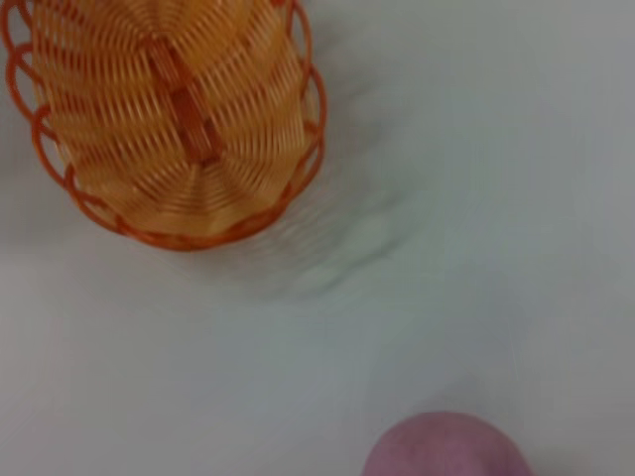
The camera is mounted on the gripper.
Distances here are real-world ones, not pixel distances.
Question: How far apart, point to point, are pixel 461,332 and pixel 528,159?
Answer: They're about 0.090 metres apart.

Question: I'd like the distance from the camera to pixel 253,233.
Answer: Pixel 253,233 sits about 0.232 metres away.

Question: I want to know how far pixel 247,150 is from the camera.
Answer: Maybe 0.272 metres.

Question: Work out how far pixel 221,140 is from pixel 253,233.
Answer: Looks like 0.066 metres.

